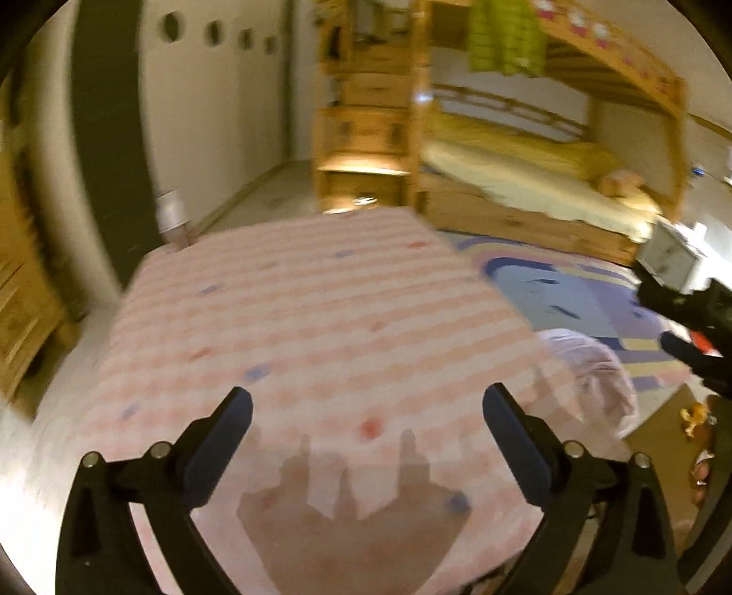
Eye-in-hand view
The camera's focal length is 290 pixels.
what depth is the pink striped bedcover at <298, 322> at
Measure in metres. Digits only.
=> 0.26
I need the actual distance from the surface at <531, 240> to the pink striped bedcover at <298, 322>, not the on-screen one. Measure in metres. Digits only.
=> 1.45
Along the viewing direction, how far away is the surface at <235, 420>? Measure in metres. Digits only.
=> 0.09
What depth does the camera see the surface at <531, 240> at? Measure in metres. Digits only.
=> 1.32
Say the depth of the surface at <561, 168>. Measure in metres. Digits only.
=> 1.81
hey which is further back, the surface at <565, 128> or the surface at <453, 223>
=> surface at <565, 128>
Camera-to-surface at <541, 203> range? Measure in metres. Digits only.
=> 1.18
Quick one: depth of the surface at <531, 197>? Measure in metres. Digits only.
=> 1.17
